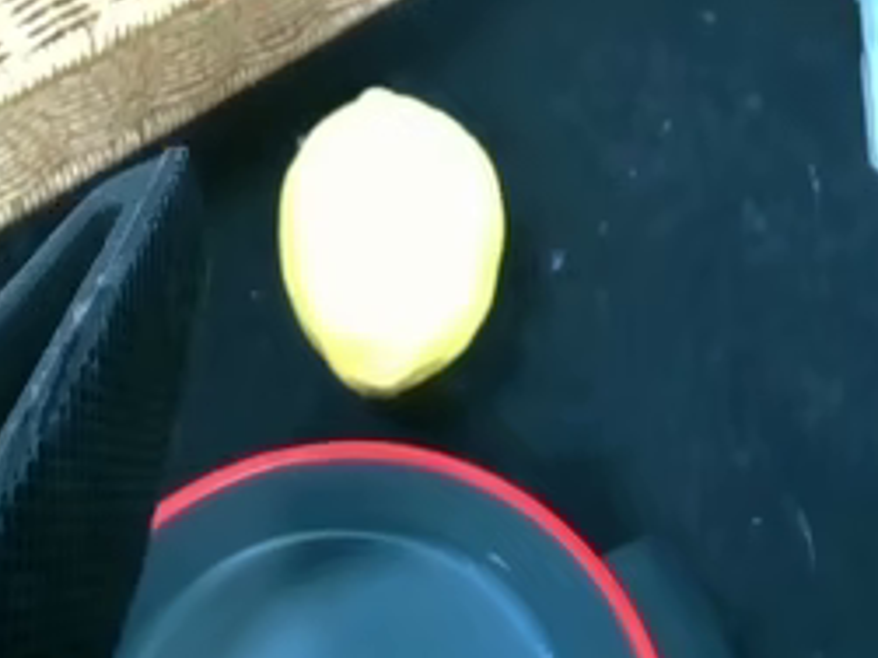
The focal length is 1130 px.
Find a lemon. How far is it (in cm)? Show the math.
Pixel: (393, 211)
Edges: (391, 92), (391, 393)
Span in pixels = 393 - 92 = 301 px
Physical span ≈ 8.4 cm
Distance from the camera = focal length · physical span / span in pixels = 1130 · 8.4 / 301 = 31.5 cm
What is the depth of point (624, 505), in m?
0.336
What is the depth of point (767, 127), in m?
0.406
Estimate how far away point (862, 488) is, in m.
0.352
